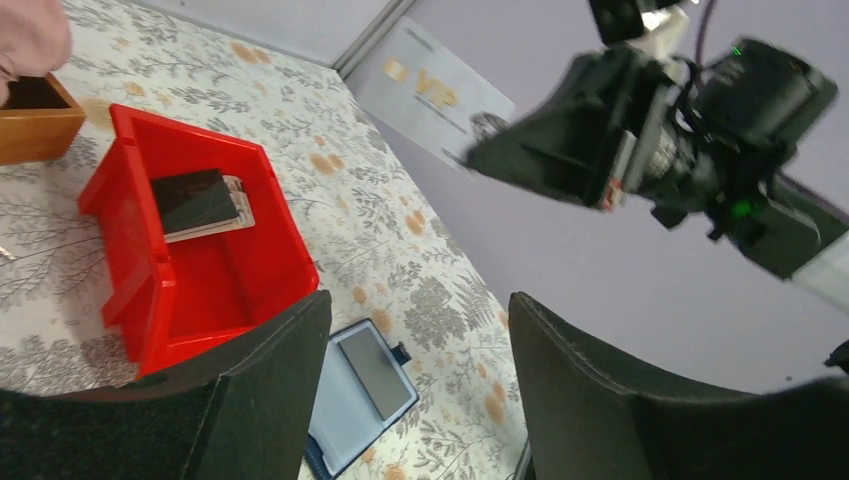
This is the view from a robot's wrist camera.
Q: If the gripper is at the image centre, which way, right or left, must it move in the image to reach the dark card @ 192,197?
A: Left.
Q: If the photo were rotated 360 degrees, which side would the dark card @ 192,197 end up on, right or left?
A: Left.
